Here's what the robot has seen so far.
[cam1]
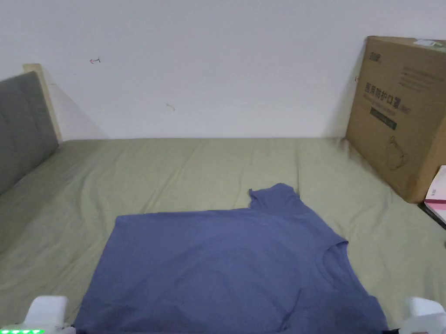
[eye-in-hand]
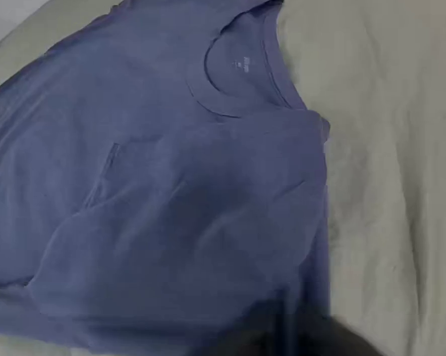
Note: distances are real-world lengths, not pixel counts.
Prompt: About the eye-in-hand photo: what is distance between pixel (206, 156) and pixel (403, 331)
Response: Roughly 6.7 inches

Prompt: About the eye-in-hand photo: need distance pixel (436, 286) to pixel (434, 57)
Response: Roughly 8.1 inches

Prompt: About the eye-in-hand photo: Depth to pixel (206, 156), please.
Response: Roughly 8.1 inches

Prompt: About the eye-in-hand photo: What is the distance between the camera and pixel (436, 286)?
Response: Roughly 4.9 inches

